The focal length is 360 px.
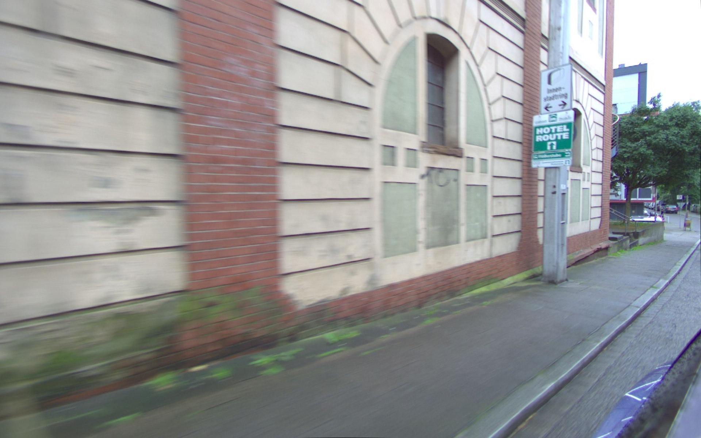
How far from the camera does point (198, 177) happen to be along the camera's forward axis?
3.02 metres

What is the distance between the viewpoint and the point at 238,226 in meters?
3.27

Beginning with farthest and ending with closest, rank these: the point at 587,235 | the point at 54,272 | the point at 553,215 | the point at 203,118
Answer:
the point at 587,235 > the point at 553,215 > the point at 203,118 > the point at 54,272

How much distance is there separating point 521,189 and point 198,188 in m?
6.76

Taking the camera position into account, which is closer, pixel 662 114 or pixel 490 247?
pixel 490 247

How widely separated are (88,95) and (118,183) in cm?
61

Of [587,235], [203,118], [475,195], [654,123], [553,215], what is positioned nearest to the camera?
[203,118]

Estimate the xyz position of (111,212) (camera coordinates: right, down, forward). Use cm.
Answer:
(-171, -2, 264)

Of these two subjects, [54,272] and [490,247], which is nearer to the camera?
[54,272]

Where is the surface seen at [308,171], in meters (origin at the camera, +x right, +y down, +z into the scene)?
(-0.39, -0.44, 3.80)

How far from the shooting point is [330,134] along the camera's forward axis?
13.2 feet

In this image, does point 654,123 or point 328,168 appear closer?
point 328,168

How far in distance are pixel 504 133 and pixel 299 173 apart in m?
4.90

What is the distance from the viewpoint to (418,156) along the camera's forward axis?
5.15 meters

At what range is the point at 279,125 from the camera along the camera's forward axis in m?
3.52

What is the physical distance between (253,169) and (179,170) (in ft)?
2.13

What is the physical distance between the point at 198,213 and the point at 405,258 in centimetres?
291

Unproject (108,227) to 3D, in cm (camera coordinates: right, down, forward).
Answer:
(-172, 8, 262)

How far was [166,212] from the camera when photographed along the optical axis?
2.89 metres

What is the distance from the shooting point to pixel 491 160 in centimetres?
668

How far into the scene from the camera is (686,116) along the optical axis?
65.4 feet

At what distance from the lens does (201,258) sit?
3.06 metres

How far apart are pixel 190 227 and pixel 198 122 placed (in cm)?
85
